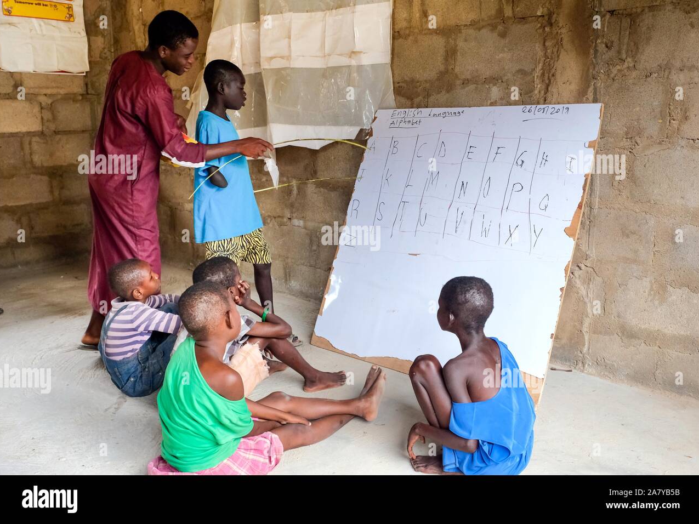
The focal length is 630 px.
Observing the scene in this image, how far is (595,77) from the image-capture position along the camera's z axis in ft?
9.19

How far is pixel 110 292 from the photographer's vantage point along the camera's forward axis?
3264mm

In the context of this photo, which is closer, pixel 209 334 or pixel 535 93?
pixel 209 334

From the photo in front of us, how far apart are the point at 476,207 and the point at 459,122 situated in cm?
48

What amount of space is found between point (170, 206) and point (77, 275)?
0.92 meters

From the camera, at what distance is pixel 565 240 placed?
2715mm

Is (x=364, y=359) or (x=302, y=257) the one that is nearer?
(x=364, y=359)

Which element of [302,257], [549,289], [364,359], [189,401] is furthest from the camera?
[302,257]

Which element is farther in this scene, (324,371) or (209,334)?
(324,371)

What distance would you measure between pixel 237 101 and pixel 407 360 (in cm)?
152

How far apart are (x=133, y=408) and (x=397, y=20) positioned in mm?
2402

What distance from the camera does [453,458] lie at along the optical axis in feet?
7.10

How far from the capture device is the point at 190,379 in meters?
1.94

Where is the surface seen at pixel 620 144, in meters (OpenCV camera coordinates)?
(1.21, -0.52, 2.78)

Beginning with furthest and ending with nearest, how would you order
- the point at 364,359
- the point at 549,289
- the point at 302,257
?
the point at 302,257 > the point at 364,359 > the point at 549,289

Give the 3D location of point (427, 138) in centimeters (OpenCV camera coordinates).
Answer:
(41, -64, 327)

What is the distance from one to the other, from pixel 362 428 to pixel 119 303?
3.78 feet

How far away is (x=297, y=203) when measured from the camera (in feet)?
13.6

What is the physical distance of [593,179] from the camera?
2.88 metres

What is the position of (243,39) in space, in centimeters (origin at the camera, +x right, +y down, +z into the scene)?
(-67, -141, 395)

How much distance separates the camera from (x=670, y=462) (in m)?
2.26

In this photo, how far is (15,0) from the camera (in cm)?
471

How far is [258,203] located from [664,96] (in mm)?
2638
